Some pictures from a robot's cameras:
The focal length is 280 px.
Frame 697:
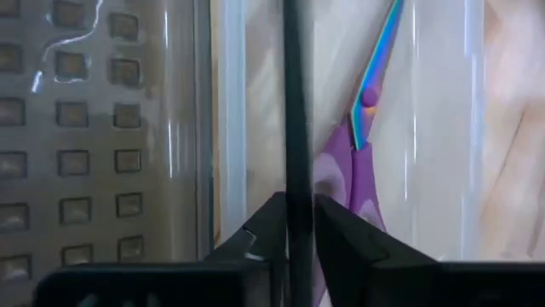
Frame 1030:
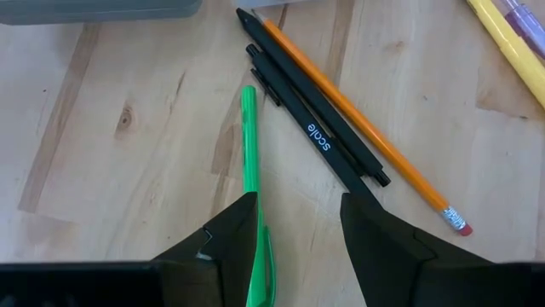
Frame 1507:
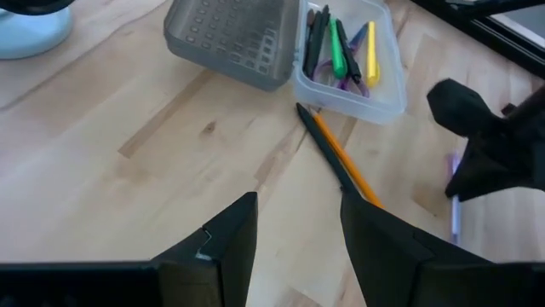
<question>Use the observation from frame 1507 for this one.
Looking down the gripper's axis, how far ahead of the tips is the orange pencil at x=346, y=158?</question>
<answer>Estimated 18.0 cm.</answer>
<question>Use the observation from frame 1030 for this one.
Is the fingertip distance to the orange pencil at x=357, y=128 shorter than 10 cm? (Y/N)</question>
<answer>Y</answer>
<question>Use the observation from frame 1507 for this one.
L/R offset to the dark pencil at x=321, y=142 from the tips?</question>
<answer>3.8 cm right or so.</answer>
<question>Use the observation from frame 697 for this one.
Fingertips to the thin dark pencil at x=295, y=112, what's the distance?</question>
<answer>I estimate 4.3 cm.</answer>
